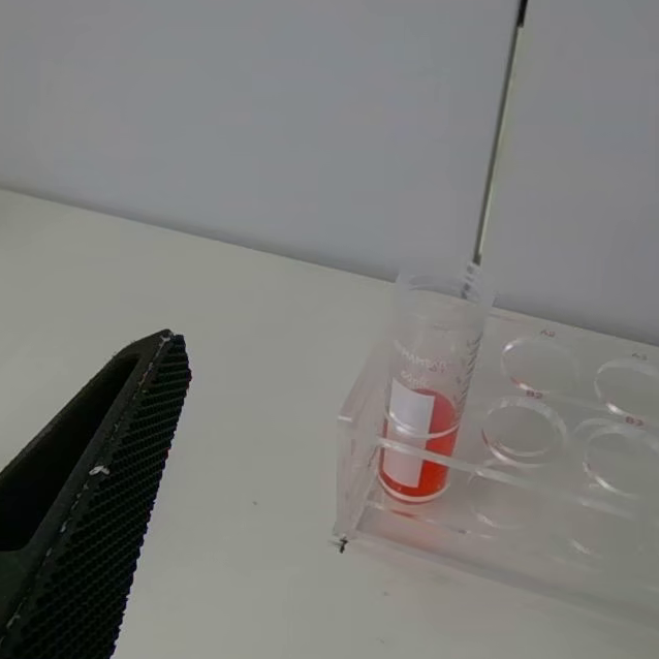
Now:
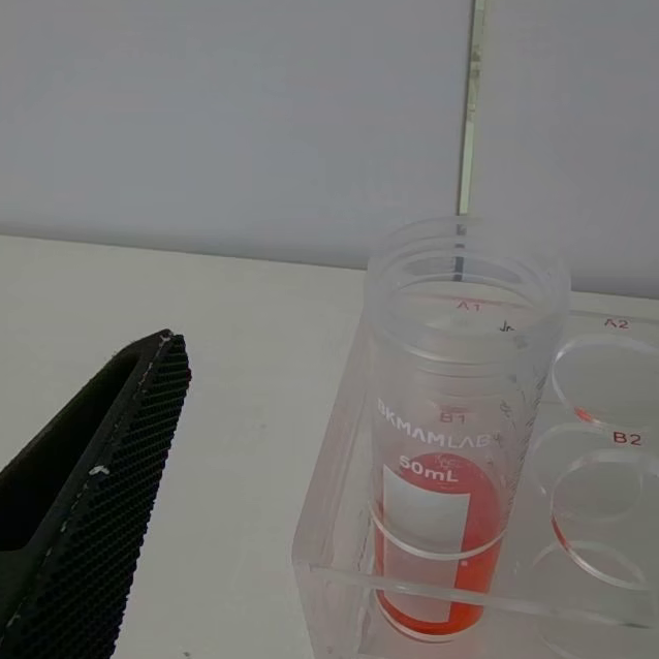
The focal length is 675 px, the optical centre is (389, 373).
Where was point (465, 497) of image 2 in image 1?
[432, 398]
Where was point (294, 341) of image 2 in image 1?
[346, 326]
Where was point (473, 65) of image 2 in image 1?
[495, 156]
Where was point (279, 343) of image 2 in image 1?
[336, 326]
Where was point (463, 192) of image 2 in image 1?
[480, 239]
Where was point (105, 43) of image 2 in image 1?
[250, 107]
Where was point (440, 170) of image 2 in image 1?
[466, 222]
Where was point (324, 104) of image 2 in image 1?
[392, 167]
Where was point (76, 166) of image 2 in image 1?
[211, 183]
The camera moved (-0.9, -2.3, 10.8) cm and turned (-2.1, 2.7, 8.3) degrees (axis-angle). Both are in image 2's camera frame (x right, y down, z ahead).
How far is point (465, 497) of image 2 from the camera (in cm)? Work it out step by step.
Same point in image 1: (432, 398)
Lens distortion: small
Corrected for the turn = (432, 398) rotated by (2.1, -2.7, -8.3) degrees = (402, 369)
Shift in y = 369 − 497 = -128 px
Pixels from centre = 369 − 373 = -4 px
Depth = (focal length × move down − pixels from centre × move ahead) / shift = (675 × (-2.3) − (-4) × 10.8) / (-128) = (-1552.5 − (-43.2)) / (-128) = -1509.3 / (-128) = 11.8 cm
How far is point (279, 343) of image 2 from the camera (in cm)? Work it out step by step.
Same point in image 1: (336, 326)
Lens distortion: small
Corrected for the turn = (336, 326) rotated by (2.1, -2.7, -8.3) degrees = (296, 311)
Shift in y = 311 − 343 = -32 px
Pixels from centre = 311 − 373 = -62 px
Depth = (focal length × move down − pixels from centre × move ahead) / shift = (675 × (-2.3) − (-62) × 10.8) / (-32) = (-1552.5 − (-669.6)) / (-32) = -882.9 / (-32) = 27.6 cm
